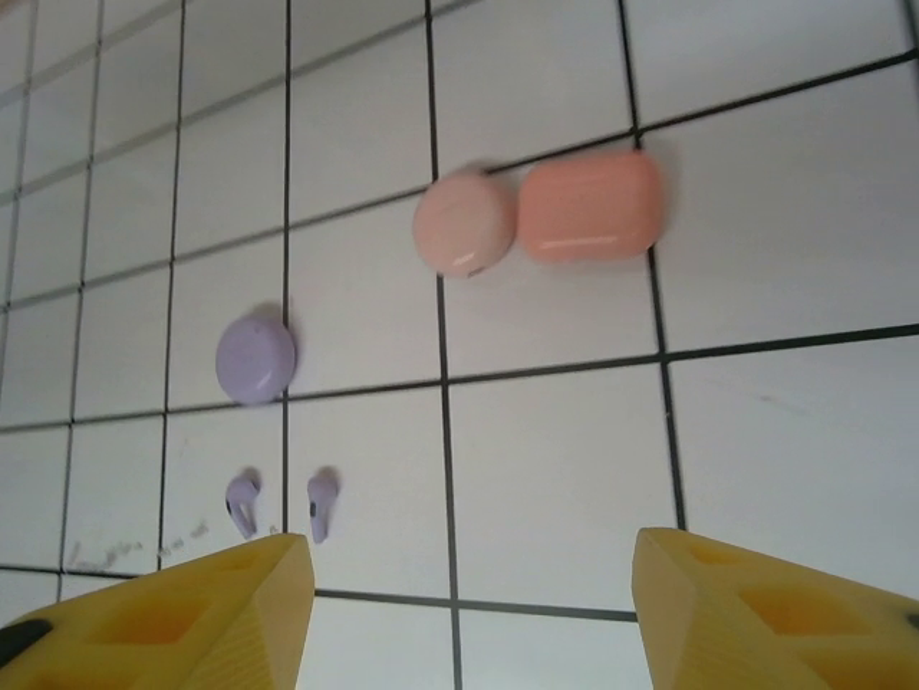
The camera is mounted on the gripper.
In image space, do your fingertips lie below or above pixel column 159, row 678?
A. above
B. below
A
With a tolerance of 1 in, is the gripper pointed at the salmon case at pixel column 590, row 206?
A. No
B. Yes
A
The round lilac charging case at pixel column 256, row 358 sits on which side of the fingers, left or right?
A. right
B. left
B
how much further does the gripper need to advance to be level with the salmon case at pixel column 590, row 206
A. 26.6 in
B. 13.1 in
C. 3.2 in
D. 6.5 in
D
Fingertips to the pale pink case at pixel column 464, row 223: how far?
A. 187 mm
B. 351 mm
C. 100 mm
A
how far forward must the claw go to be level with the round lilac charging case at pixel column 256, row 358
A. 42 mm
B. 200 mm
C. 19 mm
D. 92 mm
B
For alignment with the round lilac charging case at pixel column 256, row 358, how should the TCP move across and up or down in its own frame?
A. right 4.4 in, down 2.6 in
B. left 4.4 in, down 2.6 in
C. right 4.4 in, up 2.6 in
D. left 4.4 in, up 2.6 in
B
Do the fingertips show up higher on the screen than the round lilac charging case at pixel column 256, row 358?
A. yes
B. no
B
